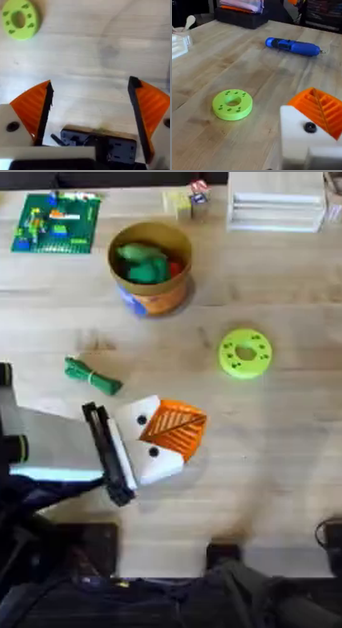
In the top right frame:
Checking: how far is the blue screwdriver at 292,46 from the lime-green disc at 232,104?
13.9 inches
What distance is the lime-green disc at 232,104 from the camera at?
16.2 inches
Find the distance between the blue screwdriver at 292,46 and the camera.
25.2 inches
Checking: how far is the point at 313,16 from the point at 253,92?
68.2 inches
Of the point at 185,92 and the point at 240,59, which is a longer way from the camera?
the point at 240,59
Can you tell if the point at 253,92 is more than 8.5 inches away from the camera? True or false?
true
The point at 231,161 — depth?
11.9 inches
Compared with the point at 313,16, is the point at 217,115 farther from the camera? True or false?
false
